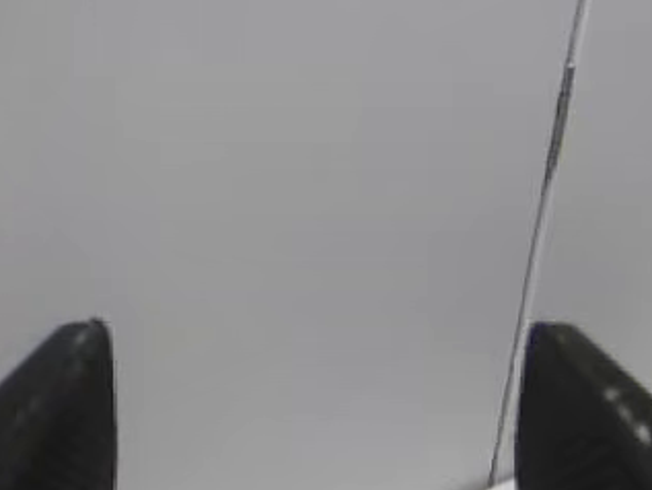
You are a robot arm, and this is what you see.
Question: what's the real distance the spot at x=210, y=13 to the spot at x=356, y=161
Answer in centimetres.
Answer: Around 8.7 cm.

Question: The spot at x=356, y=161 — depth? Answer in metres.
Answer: Around 0.360 m.

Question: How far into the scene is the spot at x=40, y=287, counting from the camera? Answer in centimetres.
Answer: Around 31.2 cm.

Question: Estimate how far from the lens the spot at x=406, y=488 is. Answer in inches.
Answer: The camera is 18.6 in from the spot at x=406, y=488.

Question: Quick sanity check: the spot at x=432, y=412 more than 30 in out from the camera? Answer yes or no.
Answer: no

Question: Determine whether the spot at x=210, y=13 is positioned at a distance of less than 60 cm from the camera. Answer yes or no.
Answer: yes

